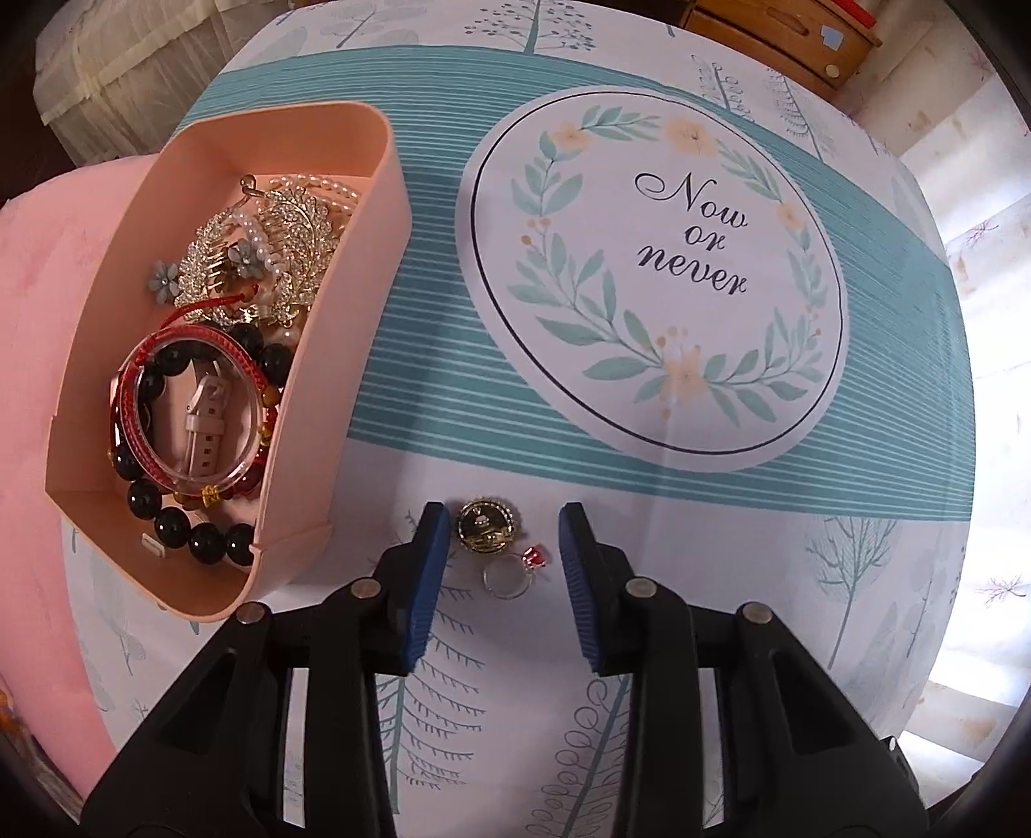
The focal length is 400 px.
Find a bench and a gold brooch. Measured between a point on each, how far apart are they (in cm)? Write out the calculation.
Bench: pixel (741, 579), depth ≈ 12.7 cm
Gold brooch: pixel (484, 527), depth ≈ 12.6 cm
Difference across the image ≈ 10.5 cm
Depth difference = 12.7 - 12.6 = 0.1 cm
Distance = √(difference across the image² + depth difference²) = √(10.5² + 0.1²) = 10.5 cm
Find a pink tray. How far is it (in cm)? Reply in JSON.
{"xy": [309, 450], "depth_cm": 10.4}
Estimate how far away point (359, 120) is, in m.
0.103
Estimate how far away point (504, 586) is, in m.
0.124
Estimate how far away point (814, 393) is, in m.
0.140
